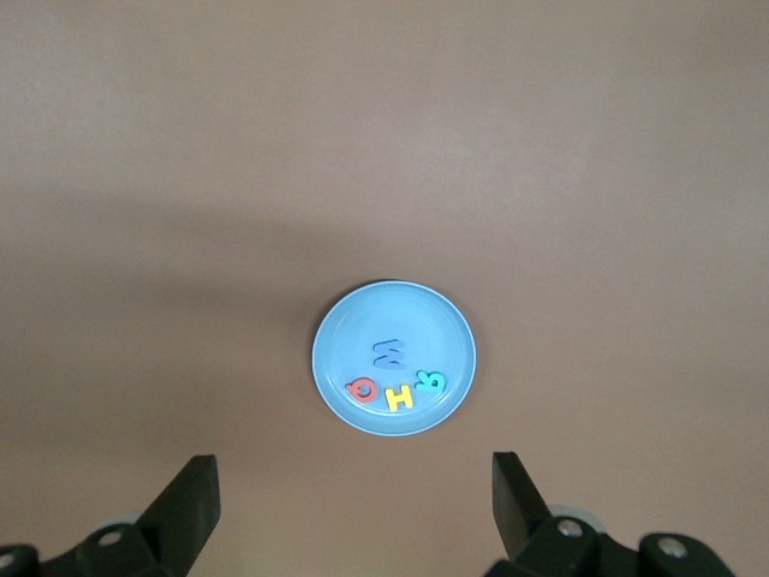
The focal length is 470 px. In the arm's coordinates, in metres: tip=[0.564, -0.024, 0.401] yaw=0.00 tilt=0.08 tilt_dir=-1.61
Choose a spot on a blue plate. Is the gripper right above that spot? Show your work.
Blue plate: at (393, 349)
Spot straight below the gripper: (375, 273)
Error right in the picture ~ 0.020 m
Error up in the picture ~ -0.094 m
Picture right, in the arm's axes = (cos(yaw), sin(yaw)) = (cos(0.00), sin(0.00)) = (1.000, 0.000)
Picture up, in the arm's axes = (-sin(yaw), cos(yaw)) = (0.000, 1.000)
Move = error right * picture right + error up * picture up = 0.020 * (1.000, 0.000) + (-0.094) * (0.000, 1.000) = (0.020, -0.094) m
Target = tip + move = (0.564, -0.024) + (0.020, -0.094) = (0.584, -0.118) m
Distance to move = sqrt(0.020**2 + (-0.094)**2) = 0.096 m
Lined up (within 0.02 m)? 0.096 >= 0.02, so no
